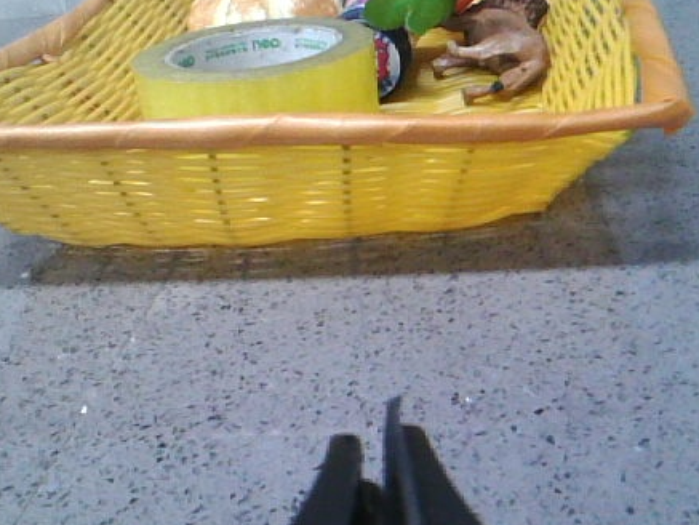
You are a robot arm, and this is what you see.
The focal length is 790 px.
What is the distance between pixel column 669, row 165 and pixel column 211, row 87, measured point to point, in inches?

7.9 in

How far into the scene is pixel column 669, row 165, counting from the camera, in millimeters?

349 mm

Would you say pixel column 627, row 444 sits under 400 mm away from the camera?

yep

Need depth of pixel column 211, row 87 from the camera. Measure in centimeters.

32.5 cm

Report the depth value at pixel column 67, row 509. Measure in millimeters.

210 mm

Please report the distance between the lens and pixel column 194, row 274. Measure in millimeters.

308 mm

